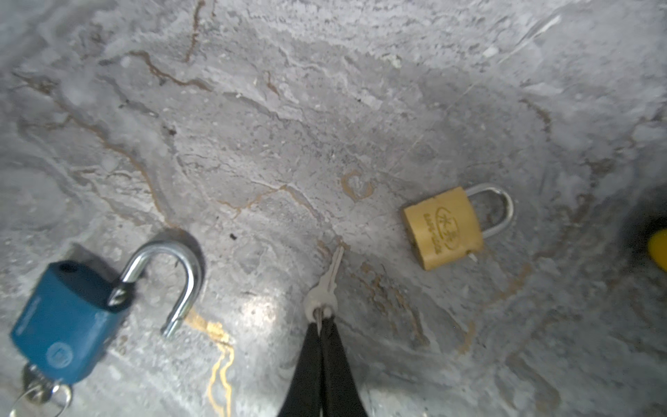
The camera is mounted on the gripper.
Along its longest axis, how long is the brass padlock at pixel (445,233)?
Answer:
44 millimetres
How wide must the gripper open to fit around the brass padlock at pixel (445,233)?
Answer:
24 millimetres
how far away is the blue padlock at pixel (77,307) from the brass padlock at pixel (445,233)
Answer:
153 millimetres
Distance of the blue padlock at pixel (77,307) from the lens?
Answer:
97 millimetres
